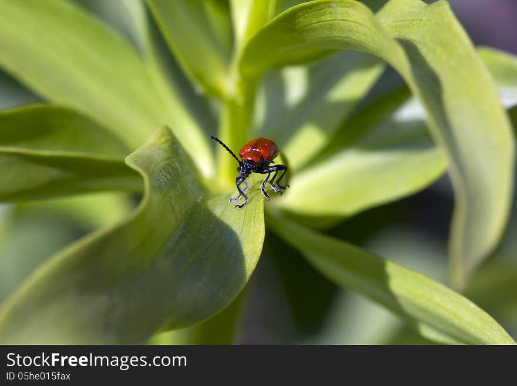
sensor-to-sunlit leaf located at (312, 102) distance: 4.3 inches
camera range to the curved green leaf located at (369, 163): 4.3 inches
depth to the red beetle located at (257, 164): 3.7 inches
point (100, 61) camera depth: 4.3 inches
